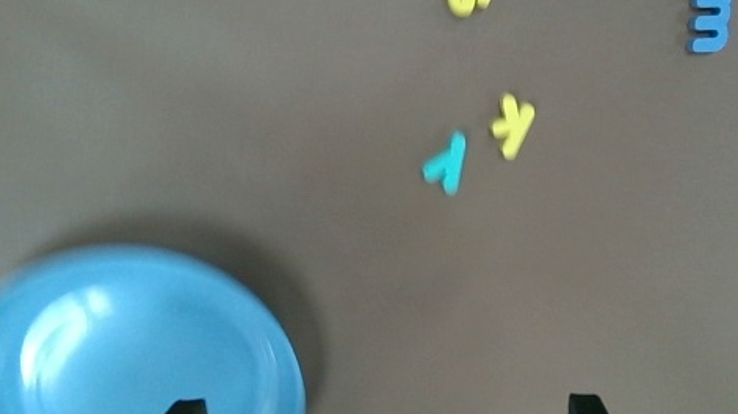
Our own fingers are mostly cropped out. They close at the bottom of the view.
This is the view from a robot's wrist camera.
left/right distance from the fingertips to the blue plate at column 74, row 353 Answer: 7.9in left
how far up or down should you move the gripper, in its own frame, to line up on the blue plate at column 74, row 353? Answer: 2.3in down
